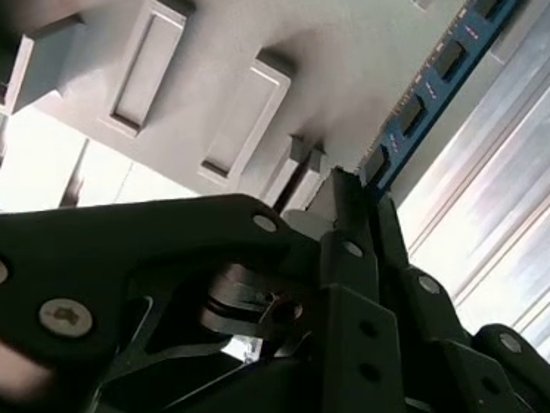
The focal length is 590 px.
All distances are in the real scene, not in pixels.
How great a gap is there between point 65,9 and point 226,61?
0.069 m

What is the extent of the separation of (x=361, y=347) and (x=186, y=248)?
0.113ft

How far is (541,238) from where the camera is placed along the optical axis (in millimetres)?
281

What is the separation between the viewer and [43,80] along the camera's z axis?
0.248 m

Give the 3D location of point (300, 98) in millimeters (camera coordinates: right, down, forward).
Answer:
(11, -46, 257)

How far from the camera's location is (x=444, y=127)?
0.842 feet

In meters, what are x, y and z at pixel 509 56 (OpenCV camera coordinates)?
(0.092, -0.059, 0.229)

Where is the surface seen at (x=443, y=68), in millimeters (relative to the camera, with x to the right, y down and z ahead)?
(44, -36, 155)

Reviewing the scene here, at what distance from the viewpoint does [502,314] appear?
0.303m

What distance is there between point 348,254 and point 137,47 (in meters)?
0.159

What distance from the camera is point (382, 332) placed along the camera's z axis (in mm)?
95

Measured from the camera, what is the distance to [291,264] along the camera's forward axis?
11.7 centimetres

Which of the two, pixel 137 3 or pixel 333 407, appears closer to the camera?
pixel 333 407

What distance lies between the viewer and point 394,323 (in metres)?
0.099

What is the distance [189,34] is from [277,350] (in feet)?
0.568

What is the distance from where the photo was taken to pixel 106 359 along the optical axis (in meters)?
0.075

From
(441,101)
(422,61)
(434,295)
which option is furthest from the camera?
(422,61)

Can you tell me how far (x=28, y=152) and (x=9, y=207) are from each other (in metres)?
0.036

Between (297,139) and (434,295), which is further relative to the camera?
(297,139)

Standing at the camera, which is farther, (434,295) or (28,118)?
(28,118)

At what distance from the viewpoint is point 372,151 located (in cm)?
17.1

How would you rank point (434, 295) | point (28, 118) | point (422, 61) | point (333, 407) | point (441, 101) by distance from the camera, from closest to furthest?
point (333, 407), point (434, 295), point (441, 101), point (422, 61), point (28, 118)
